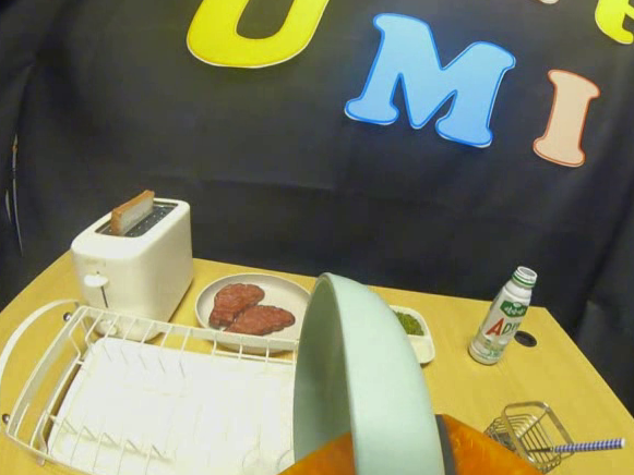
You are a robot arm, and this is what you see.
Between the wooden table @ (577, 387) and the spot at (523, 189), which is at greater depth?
The spot at (523, 189), I'd say.
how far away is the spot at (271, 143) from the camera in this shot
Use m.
Roughly 0.719 m.
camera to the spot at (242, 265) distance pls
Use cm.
It's about 81.6 cm away.
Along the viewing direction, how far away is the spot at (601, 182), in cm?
75.1 cm from the camera.
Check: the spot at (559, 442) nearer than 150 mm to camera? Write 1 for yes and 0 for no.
0
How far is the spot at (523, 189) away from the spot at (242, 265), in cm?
Best guess: 70.8 cm.
